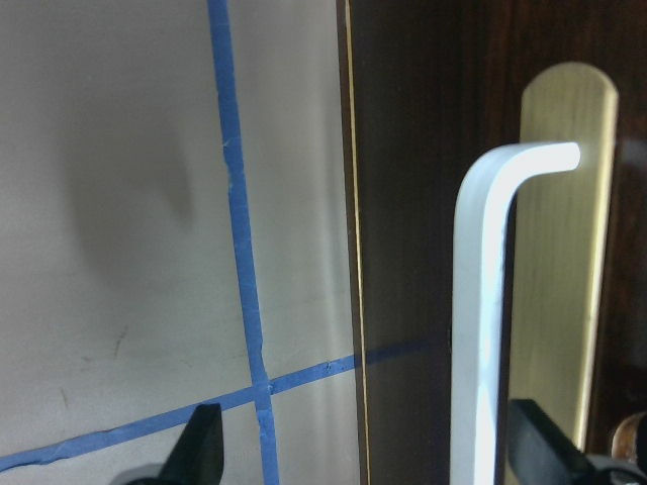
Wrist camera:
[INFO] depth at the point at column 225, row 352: 28.5 cm.
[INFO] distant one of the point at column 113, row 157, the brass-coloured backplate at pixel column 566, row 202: The point at column 113, row 157.
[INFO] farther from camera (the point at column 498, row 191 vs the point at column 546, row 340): The point at column 546, row 340.
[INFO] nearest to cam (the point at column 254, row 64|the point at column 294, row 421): The point at column 254, row 64.
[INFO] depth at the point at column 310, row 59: 26.2 cm.
